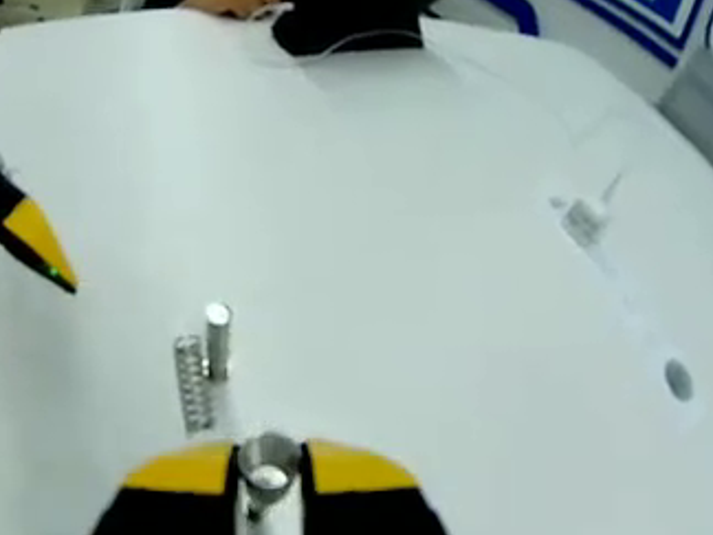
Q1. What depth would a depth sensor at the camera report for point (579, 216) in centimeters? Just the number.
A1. 38.8

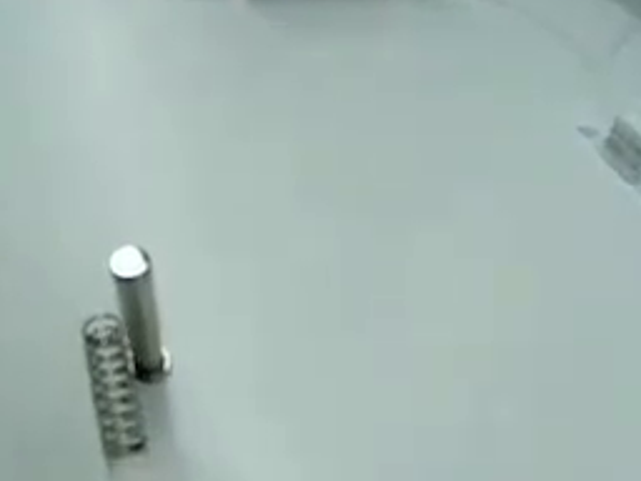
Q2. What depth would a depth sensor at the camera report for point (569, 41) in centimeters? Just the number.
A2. 53.5

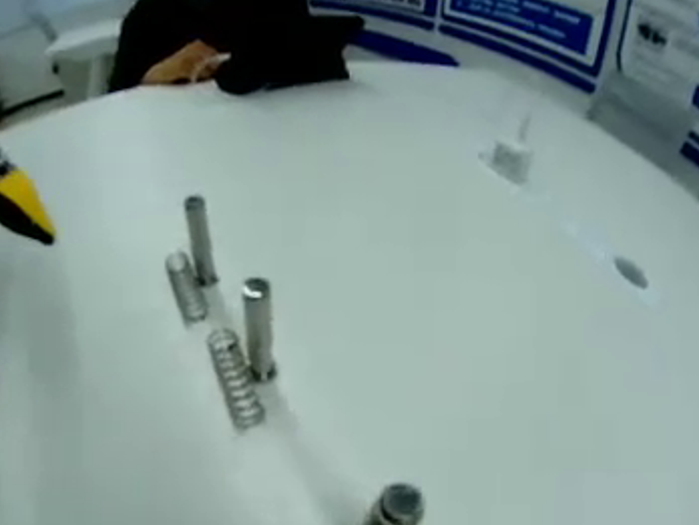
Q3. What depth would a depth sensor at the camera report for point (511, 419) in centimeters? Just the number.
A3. 20.1

